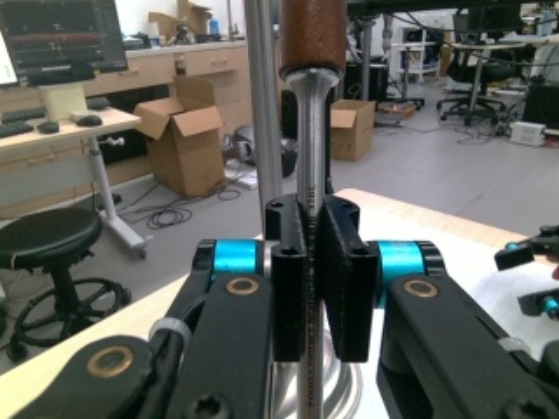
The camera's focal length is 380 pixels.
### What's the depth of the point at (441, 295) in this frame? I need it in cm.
7 centimeters

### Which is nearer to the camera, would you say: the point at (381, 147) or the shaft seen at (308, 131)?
the shaft seen at (308, 131)

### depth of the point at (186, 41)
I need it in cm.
284 centimeters

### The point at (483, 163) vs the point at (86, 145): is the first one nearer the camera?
no

